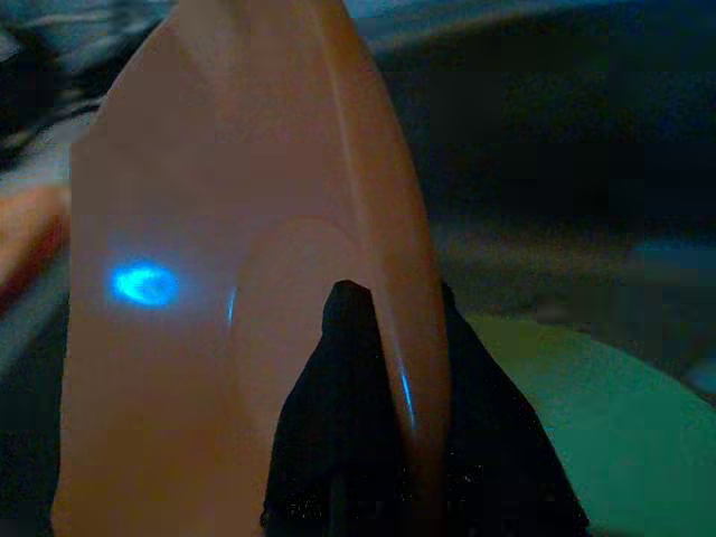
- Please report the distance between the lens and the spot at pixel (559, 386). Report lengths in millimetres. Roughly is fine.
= 254
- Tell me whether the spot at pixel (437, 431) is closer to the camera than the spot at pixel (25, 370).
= Yep
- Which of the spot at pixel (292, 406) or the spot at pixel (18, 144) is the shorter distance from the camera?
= spot at pixel (292, 406)
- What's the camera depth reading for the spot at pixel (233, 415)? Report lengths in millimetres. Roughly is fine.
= 173
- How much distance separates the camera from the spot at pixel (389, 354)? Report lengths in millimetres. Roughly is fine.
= 63
